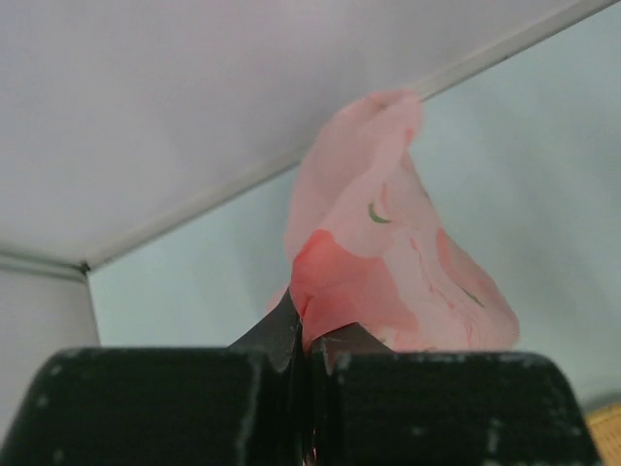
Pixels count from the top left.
Estimate how far from the lens pixel [150, 302] is.
[a] 59.5cm [b] 27.2cm [c] 130.0cm [d] 12.5cm
[a]
Next: pixel [359, 390] or pixel [92, 243], which is closer to the camera?
[a] pixel [92, 243] [b] pixel [359, 390]
[b]
Next, the distance between pixel [229, 161] and pixel [145, 132].
[a] 14.4cm [b] 9.7cm
[a]
Of pixel [139, 284] and pixel [145, 132], which is a longer way from the camera?
[a] pixel [145, 132] [b] pixel [139, 284]
[b]
Length of the straight line joining pixel [359, 390] and pixel [150, 302]?
[a] 36.4cm [b] 62.6cm
[b]
how far apart pixel [139, 284] and pixel [92, 243]
[a] 11.8cm [b] 5.9cm
[a]
Quick one: depth of pixel [263, 172]?
[a] 59.6cm [b] 101.3cm
[a]
